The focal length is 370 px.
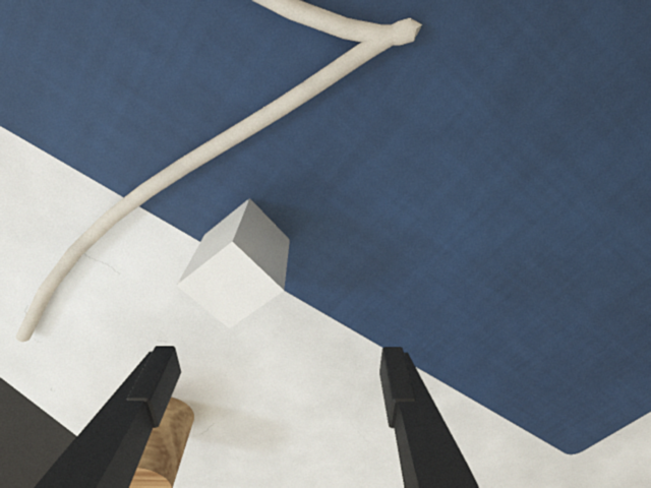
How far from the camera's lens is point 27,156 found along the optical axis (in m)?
0.160

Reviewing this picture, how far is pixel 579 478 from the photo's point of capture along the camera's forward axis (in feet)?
0.978

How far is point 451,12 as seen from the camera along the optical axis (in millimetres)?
139

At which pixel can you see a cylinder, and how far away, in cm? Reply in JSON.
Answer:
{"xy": [165, 447], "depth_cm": 21.0}

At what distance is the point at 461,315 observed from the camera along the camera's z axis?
0.692ft

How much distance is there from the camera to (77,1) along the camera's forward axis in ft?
0.438

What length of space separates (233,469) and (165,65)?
274 mm

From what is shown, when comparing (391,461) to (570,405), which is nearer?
(570,405)

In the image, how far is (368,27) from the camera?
0.135 metres

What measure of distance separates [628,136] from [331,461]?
27.3 centimetres

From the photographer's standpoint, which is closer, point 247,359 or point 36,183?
point 36,183

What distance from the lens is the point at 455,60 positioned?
0.147 metres

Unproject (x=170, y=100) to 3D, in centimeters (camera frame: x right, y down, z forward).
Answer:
(-6.4, -5.9, 15.1)

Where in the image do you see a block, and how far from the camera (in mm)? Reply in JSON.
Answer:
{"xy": [237, 265], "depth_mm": 139}

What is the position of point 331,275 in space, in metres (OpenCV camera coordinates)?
(0.003, 0.016, 0.194)

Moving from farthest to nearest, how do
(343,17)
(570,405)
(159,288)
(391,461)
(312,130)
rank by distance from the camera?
(391,461) > (570,405) > (159,288) > (312,130) > (343,17)

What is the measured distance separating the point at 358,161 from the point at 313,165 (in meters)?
0.020

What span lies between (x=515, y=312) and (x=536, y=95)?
0.119 m

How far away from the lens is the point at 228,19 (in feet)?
0.452
